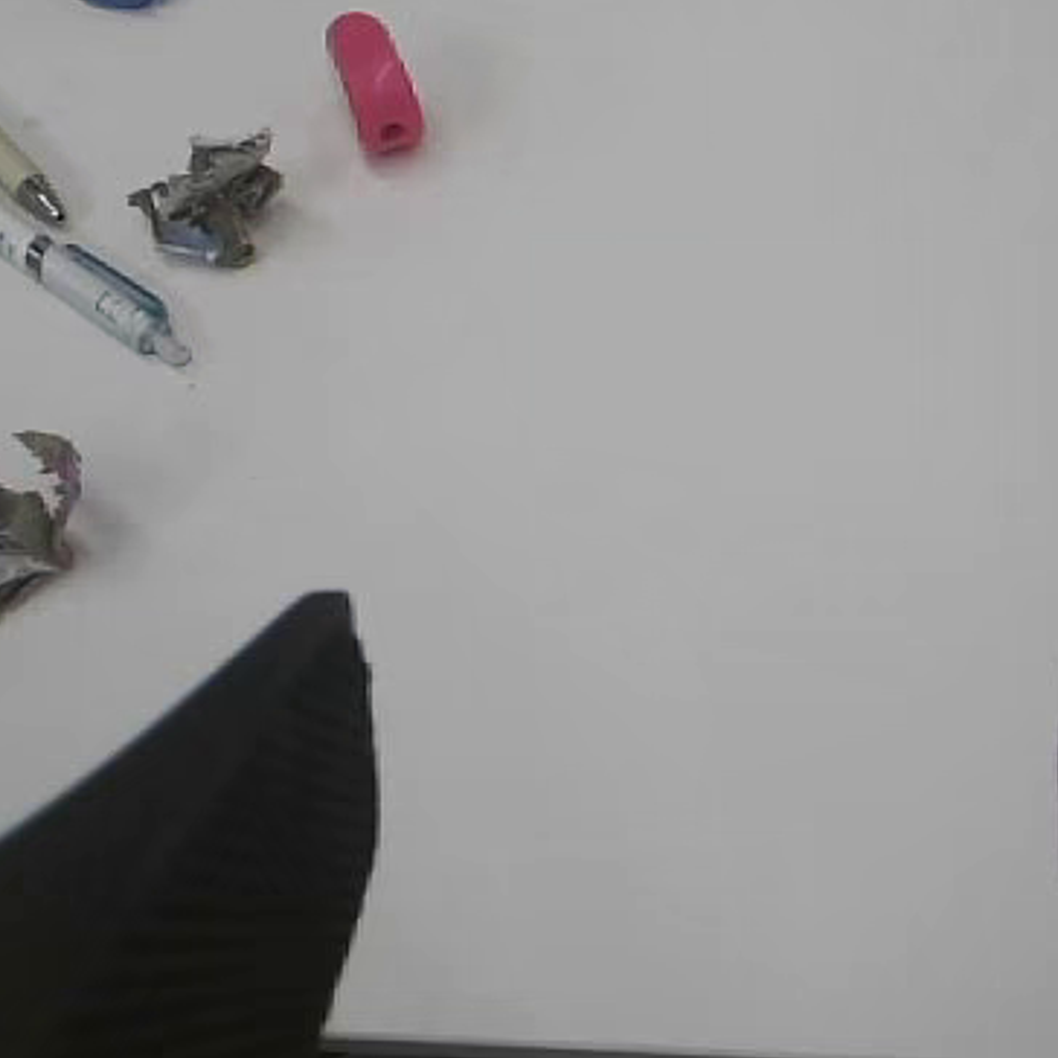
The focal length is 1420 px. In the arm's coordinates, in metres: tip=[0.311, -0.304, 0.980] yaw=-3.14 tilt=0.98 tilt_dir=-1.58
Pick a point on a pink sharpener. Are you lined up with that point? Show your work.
Pink sharpener: pixel (373, 85)
Spot straight below the gripper: (677, 978)
Error right in the picture ≈ -0.091 m
Error up in the picture ≈ 0.243 m
Picture right, in the arm's axes = (cos(yaw), sin(yaw)) = (cos(-3.14), sin(-3.14)) = (-1.000, -0.002)
Picture up, in the arm's axes = (-sin(yaw), cos(yaw)) = (0.002, -1.000)
Move = error right × picture right + error up × picture up = -0.091 × (-1.000, -0.002) + 0.243 × (0.002, -1.000) = (0.091, -0.243) m
New position = tip + move = (0.311, -0.304) + (0.091, -0.243) = (0.402, -0.547) m
Distance to move = √(0.091² + (-0.243)²) = 0.259 m
Lined up (within 0.02 m)? 0.259 ≥ 0.02, so no
